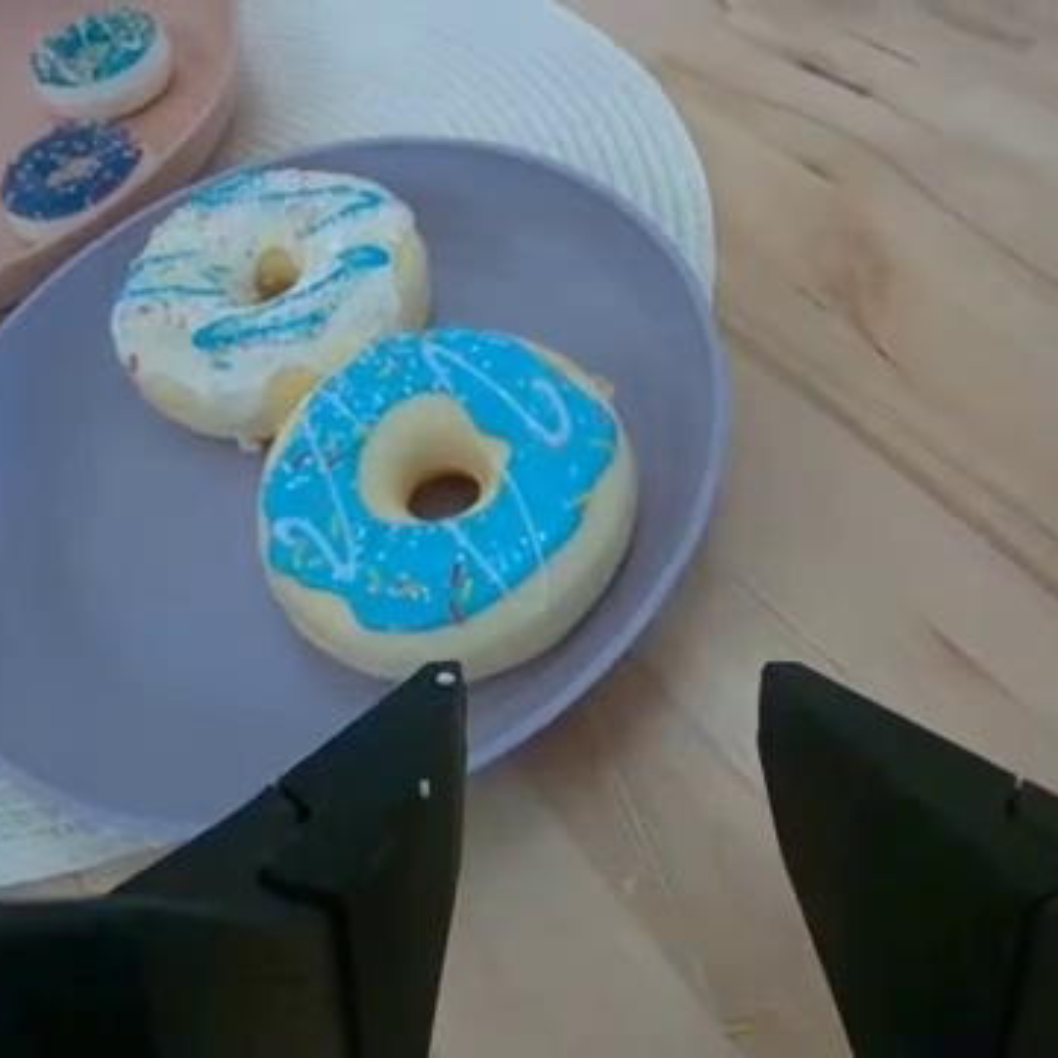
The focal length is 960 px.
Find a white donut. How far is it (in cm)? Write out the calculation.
Location: (280, 268)
Edge pixels: (137, 384), (393, 197)
Size in pixels = √((393 - 137)² + (384 - 197)²) = 317 px
Actual size ≈ 8.0 cm
Depth = focal length · actual size / size in pixels = 960 · 8.0 / 317 = 24.2 cm
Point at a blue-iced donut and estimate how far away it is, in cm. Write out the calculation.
Location: (104, 57)
Edge pixels: (33, 78), (169, 53)
Size in pixels = √((169 - 33)² + (78 - 53)²) = 138 px
Actual size ≈ 4.8 cm
Depth = focal length · actual size / size in pixels = 960 · 4.8 / 138 = 33.4 cm
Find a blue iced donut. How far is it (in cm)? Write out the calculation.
Location: (72, 166)
Edge pixels: (10, 214), (129, 134)
Size in pixels = √((129 - 10)² + (214 - 134)²) = 143 px
Actual size ≈ 4.4 cm
Depth = focal length · actual size / size in pixels = 960 · 4.4 / 143 = 29.5 cm
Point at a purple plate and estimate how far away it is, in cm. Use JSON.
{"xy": [139, 692], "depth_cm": 21.3}
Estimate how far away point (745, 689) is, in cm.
19.9
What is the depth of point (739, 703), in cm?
19.8
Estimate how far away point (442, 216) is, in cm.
26.5
